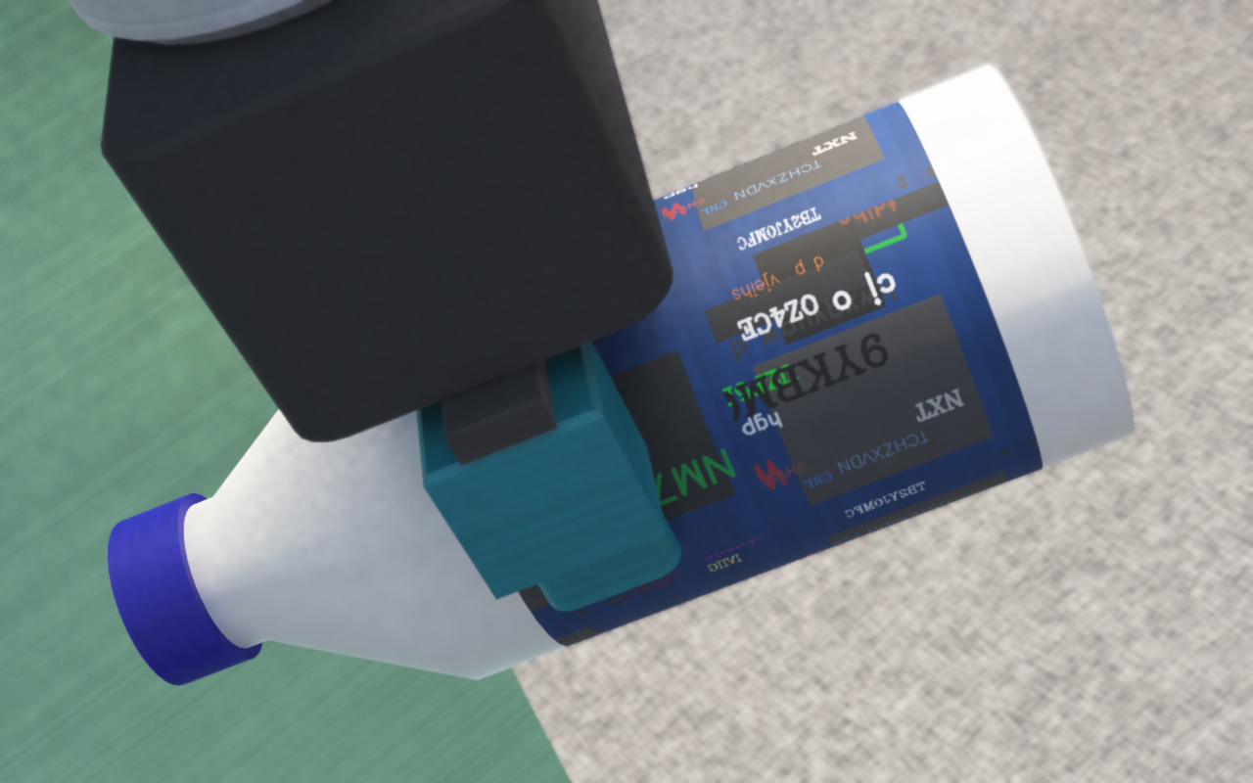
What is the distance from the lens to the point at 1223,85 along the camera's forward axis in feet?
5.967

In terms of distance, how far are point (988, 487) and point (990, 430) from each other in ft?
0.063

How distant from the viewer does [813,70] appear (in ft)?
6.640

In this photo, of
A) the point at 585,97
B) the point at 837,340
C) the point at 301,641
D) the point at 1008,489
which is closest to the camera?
the point at 585,97

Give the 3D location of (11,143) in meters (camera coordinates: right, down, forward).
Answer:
(-0.107, -0.043, 0.332)

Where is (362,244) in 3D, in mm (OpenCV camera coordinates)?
(-32, -18, 231)

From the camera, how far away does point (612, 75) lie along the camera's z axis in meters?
0.275

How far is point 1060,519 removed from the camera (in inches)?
59.08

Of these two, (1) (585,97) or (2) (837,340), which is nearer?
(1) (585,97)

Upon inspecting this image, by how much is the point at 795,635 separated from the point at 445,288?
50.42 inches

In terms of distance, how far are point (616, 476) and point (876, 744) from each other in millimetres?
1186

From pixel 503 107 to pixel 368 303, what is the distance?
0.105ft

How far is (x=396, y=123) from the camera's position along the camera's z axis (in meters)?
0.221

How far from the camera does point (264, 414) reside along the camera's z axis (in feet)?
1.277

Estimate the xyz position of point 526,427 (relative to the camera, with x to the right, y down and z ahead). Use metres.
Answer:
(-0.013, 0.005, 0.246)

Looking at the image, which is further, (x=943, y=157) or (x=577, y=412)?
(x=943, y=157)

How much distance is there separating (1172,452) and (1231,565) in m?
0.124

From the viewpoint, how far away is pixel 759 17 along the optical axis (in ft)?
6.977

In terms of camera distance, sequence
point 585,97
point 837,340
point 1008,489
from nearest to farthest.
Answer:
1. point 585,97
2. point 837,340
3. point 1008,489

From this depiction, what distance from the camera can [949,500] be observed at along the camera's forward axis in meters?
0.301

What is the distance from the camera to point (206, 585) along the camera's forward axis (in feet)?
1.025
